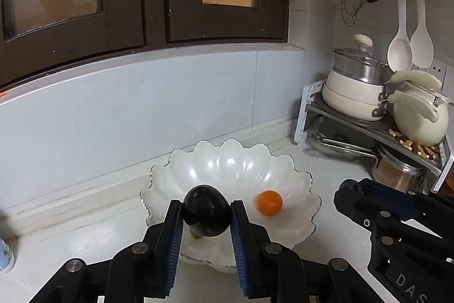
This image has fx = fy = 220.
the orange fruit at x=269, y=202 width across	0.047m
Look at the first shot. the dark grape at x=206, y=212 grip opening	0.025m
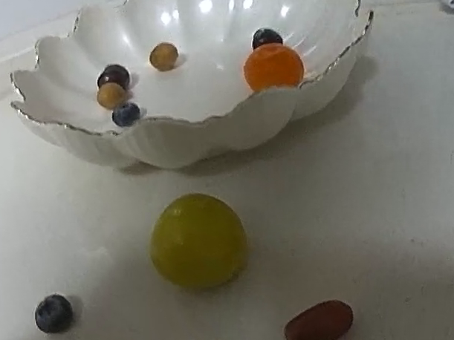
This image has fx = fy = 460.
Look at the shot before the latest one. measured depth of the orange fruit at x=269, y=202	0.359m
